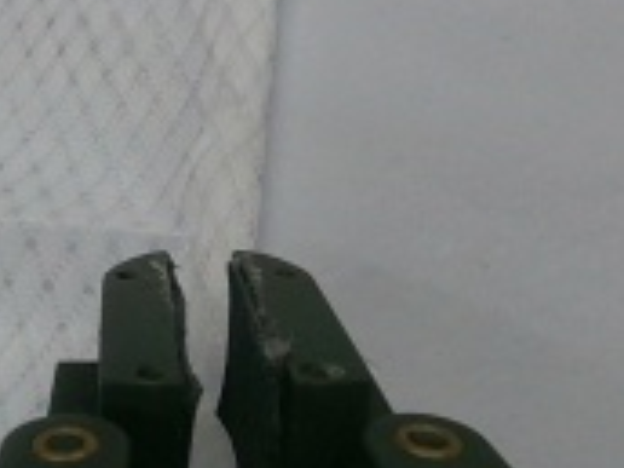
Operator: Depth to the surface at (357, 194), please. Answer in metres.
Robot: The camera is 0.138 metres from the surface at (357, 194).
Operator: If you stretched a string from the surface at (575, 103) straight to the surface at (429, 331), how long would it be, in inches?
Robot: About 2.0 inches.
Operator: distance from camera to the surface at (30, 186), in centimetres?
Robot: About 12.7 centimetres.
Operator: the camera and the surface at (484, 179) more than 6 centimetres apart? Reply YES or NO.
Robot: YES
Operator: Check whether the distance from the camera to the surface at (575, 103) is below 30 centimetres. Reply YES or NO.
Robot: YES
